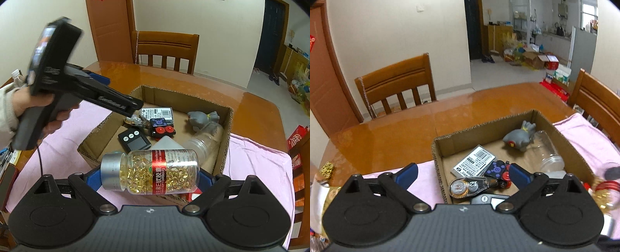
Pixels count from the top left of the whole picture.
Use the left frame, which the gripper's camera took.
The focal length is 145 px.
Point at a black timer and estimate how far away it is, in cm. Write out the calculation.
Location: (135, 140)
Edge pixels: (122, 147), (144, 134)
Size in the image = sqrt((144 - 122)**2 + (147 - 134)**2) = 26 px
True size ~ 5.6 cm
Distance = focal length * true size / size in the image = 145 * 5.6 / 26 = 31.2 cm
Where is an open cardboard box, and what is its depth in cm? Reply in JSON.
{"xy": [226, 135], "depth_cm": 25.9}
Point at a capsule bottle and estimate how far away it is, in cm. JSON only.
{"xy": [151, 171], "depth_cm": 11.4}
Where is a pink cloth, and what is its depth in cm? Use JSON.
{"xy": [257, 164], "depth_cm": 27.5}
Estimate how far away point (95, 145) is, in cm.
29.3
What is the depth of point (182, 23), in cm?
146.9
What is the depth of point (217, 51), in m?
1.552
